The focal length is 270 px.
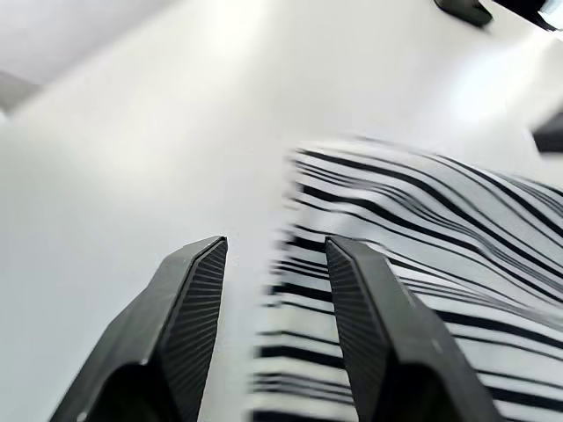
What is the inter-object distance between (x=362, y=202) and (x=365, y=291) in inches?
3.20

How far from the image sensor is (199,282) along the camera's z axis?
7.0 cm

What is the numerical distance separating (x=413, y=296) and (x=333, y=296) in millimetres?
27

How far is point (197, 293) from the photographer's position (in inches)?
2.71

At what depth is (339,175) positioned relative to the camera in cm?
14.5

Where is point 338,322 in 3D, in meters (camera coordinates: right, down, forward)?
(0.018, 0.029, 0.081)

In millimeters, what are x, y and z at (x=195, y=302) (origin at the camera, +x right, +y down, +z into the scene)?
(-21, 19, 67)

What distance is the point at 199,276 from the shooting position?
0.231 feet

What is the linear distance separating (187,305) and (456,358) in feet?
0.19

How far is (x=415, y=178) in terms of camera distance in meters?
0.15

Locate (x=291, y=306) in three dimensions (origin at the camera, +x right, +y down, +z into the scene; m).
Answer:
(0.004, 0.030, 0.100)

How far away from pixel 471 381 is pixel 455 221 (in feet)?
0.38

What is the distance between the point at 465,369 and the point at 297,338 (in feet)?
0.17

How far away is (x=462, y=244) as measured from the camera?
0.457 ft

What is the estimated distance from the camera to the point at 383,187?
0.14 m

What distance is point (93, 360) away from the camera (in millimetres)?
55

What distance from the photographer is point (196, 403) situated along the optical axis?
0.224ft
